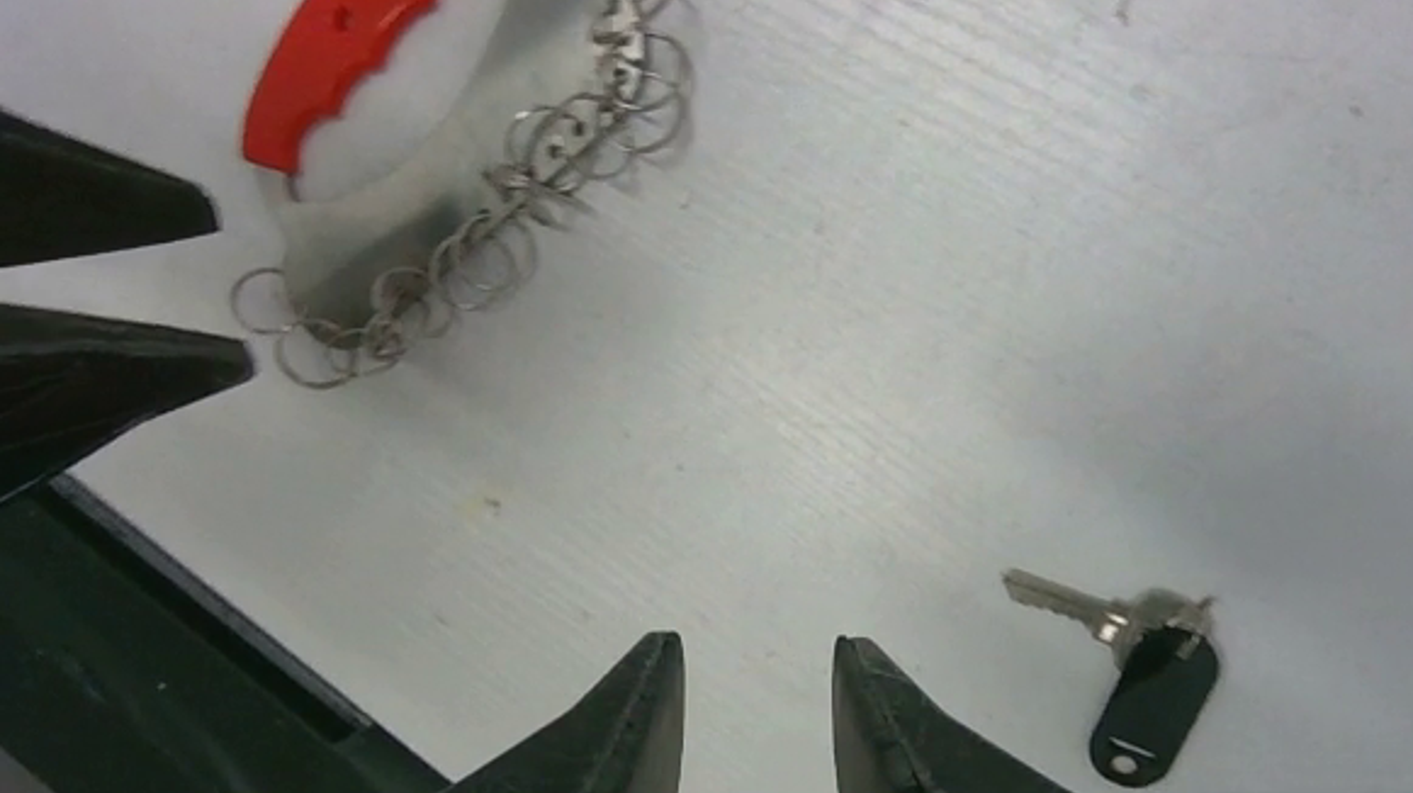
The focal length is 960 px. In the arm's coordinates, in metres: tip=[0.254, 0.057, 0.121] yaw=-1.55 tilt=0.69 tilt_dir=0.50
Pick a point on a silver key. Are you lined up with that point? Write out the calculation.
Silver key: at (1115, 621)
Spot straight below the gripper: (917, 493)
Offset right in the picture ≈ 0.053 m
Offset up in the picture ≈ -0.029 m
Picture right, in the arm's axes = (cos(yaw), sin(yaw)) = (cos(-1.55), sin(-1.55)) = (0.021, -1.000)
Picture up, in the arm's axes = (-sin(yaw), cos(yaw)) = (1.000, 0.021)
Move = offset right × picture right + offset up × picture up = 0.053 × (0.021, -1.000) + (-0.029) × (1.000, 0.021) = (-0.028, -0.054) m
Goal = tip + move = (0.254, 0.057) + (-0.028, -0.054) = (0.226, 0.003) m
Length of the move = √((-0.028)² + (-0.054)²) = 0.061 m
Lined up (within 0.02 m)? 0.061 ≥ 0.02, so no
